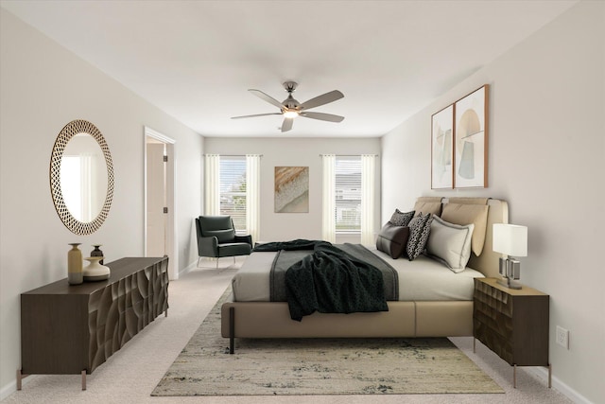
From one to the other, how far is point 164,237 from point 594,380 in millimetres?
5215

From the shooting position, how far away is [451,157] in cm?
395

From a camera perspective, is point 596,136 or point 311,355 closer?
point 596,136

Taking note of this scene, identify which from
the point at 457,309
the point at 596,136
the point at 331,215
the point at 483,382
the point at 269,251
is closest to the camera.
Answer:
the point at 596,136

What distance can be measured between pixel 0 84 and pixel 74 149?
2.61 feet

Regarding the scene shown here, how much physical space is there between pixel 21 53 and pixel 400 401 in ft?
11.4

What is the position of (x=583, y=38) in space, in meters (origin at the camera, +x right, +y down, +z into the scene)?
(1.77, -1.03, 2.18)

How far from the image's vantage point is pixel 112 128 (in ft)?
11.9

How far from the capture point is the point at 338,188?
7332mm

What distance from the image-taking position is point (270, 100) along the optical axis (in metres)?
3.42

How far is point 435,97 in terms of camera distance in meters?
4.35

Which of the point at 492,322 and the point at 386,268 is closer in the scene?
the point at 492,322

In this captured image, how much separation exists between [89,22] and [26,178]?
1187 mm

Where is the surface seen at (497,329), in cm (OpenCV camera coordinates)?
(144, 94, 255)

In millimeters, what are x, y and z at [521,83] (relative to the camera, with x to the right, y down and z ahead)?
(1745, -942, 2764)

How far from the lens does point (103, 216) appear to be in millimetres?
3420

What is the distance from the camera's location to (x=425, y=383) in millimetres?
2453

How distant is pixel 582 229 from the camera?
219cm

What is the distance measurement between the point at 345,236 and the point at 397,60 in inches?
180

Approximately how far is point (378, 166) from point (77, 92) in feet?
18.1

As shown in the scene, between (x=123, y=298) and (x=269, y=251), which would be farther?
(x=269, y=251)

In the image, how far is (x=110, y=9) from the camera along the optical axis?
2.26 meters

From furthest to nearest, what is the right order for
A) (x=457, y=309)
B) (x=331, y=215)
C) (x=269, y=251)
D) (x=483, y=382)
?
(x=331, y=215), (x=269, y=251), (x=457, y=309), (x=483, y=382)
